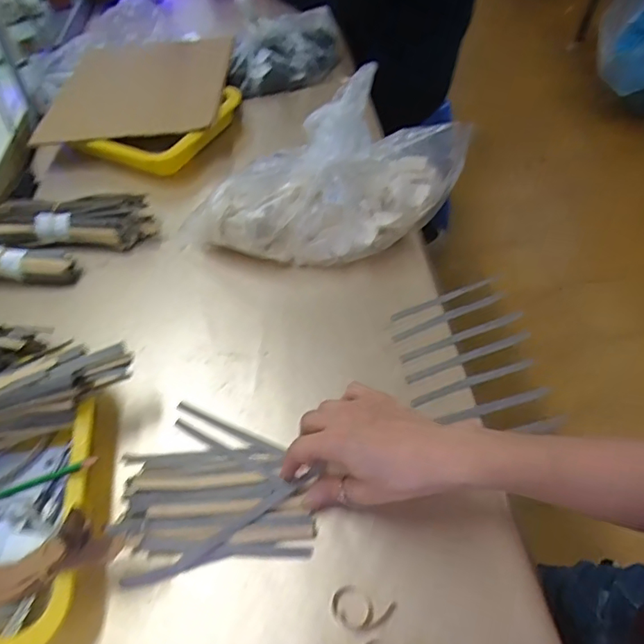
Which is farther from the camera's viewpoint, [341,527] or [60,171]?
[60,171]

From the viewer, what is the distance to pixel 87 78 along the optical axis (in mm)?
850

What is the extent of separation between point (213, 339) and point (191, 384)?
0.180ft

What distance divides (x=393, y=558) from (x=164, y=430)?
232 millimetres

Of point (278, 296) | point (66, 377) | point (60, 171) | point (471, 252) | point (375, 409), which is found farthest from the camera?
point (471, 252)

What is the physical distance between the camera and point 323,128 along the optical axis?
1.760 ft

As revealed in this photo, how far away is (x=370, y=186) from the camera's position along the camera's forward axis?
55.5 centimetres

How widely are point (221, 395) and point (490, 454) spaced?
0.26 meters

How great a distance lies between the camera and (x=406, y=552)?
1.303 feet

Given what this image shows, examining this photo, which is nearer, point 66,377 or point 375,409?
point 375,409

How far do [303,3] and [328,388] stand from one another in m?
1.05

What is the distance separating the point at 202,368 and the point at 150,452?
0.10 meters

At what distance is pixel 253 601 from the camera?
384 mm

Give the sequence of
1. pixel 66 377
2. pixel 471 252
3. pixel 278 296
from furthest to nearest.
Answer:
pixel 471 252 → pixel 278 296 → pixel 66 377

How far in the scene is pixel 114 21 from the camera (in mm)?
932

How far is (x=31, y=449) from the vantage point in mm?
467

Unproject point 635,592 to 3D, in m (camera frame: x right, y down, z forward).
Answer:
(0.254, 0.220, 0.418)

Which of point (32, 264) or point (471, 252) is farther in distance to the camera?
point (471, 252)

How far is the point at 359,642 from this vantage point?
36.0cm

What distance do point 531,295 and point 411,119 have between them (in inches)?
30.87

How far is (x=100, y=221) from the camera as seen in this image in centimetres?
61.7

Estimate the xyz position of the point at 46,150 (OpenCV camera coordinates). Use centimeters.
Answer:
(-39.9, -24.8, 74.4)

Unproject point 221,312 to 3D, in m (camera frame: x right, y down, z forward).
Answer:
(-0.109, -0.010, 0.557)
